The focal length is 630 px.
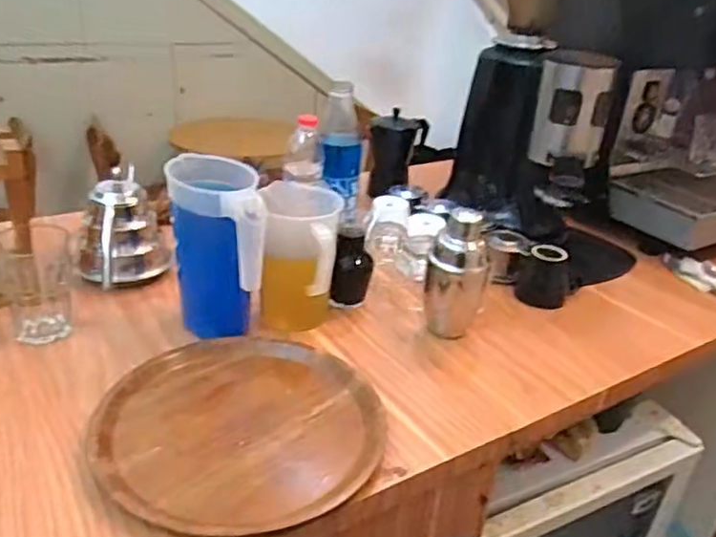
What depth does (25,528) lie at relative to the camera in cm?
53.4

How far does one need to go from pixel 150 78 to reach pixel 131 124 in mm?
203

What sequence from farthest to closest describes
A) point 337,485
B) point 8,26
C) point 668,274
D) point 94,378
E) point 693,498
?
point 8,26
point 693,498
point 668,274
point 94,378
point 337,485

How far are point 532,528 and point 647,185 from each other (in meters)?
0.65

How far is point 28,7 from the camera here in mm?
2206

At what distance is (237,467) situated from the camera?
0.61 m

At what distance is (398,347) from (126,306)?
14.77 inches

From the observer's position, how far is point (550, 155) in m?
1.05

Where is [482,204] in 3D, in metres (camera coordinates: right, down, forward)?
(0.235, -0.121, 1.198)

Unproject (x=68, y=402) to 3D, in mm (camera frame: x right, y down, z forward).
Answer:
(-311, 144, 676)

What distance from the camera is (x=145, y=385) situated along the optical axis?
2.277 ft

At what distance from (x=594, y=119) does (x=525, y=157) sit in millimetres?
150

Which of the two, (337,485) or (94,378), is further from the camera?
(94,378)

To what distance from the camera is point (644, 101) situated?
1170mm

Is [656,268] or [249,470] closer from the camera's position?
[249,470]

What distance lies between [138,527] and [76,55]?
2.27 metres

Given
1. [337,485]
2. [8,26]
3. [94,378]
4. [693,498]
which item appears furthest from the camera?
[8,26]

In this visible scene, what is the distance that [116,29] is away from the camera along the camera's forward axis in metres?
2.42

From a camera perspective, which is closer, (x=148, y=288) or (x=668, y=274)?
(x=148, y=288)

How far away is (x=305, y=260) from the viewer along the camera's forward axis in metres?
0.80

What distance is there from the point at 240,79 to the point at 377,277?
6.536ft

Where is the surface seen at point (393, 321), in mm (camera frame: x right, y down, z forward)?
(50, 74, 886)

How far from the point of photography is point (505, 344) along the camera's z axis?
2.829ft
